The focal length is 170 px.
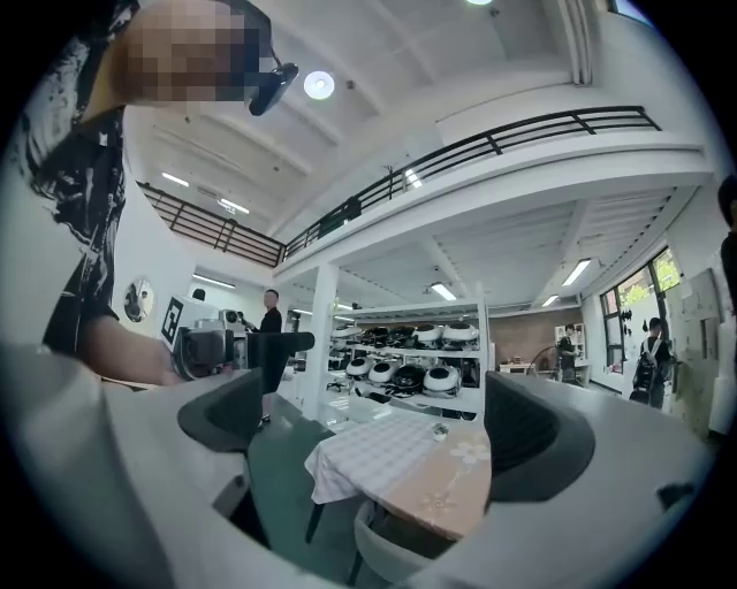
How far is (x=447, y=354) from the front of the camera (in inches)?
49.17

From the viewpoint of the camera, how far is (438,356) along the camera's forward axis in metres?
1.297

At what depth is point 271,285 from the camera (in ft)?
13.266

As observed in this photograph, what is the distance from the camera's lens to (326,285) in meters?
2.430
